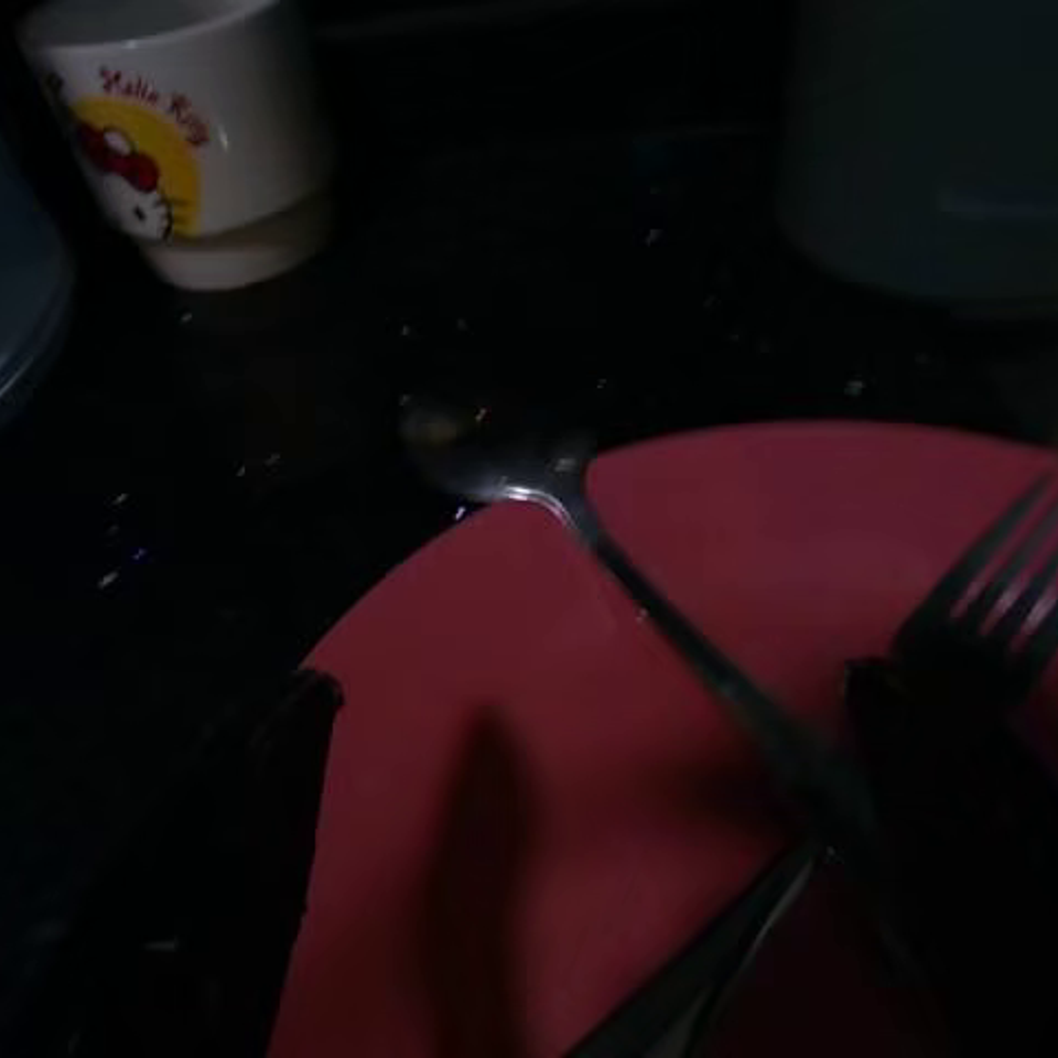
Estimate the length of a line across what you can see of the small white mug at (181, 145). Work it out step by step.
Real span ≈ 7.5 cm
Endpoints: (73, 145), (329, 145)
Span in the image = 329 - 73 = 256 px
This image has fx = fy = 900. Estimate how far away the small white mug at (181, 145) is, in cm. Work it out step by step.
Depth = focal length · real span / span in the image = 900 · 7.5 / 256 = 26.4 cm
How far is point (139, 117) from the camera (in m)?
0.25
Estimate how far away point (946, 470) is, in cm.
18.2
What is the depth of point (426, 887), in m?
0.14
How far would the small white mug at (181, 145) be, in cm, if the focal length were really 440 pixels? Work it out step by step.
Depth = focal length · real span / span in the image = 440 · 7.5 / 256 = 12.9 cm
